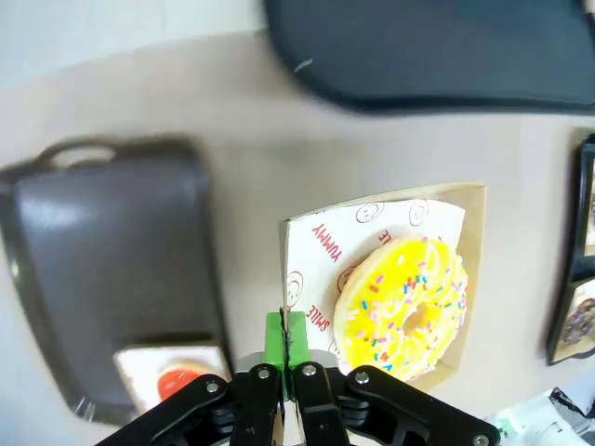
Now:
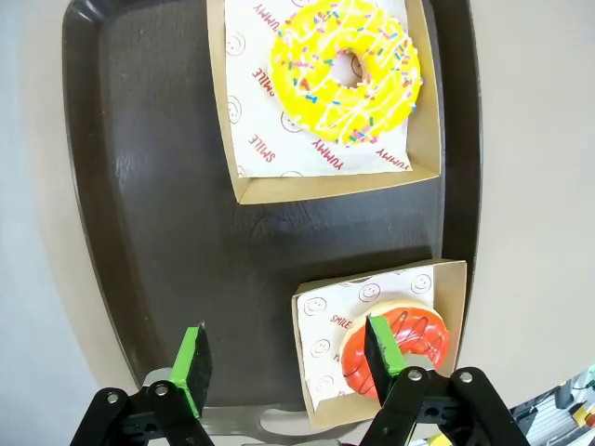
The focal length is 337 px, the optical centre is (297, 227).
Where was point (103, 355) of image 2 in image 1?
[40, 372]
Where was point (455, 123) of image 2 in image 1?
[207, 258]
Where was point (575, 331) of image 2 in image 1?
hidden
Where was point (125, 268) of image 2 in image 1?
[43, 327]
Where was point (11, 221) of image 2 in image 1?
out of view
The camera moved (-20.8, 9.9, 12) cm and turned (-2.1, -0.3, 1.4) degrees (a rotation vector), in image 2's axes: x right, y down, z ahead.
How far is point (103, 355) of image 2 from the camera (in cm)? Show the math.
Match in image 1: (40, 372)
Lens distortion: too large to triangulate
Depth ~ 26.7 cm
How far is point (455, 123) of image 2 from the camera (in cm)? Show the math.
Match in image 1: (207, 258)
Lens distortion: too large to triangulate
Depth ~ 22.2 cm
